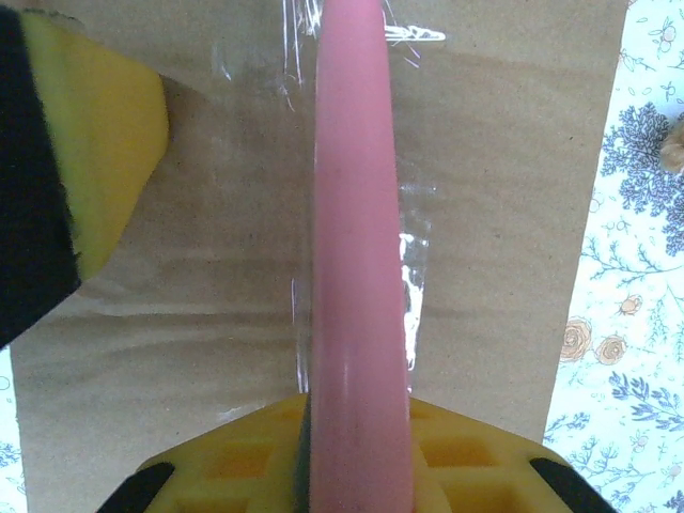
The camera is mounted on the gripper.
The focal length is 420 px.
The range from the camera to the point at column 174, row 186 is 0.238 m.
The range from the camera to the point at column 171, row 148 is 0.234 m.
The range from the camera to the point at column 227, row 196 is 0.245 m.
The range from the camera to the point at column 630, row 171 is 0.297 m.
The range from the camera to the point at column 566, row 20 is 0.262 m.
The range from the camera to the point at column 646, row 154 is 0.296 m.
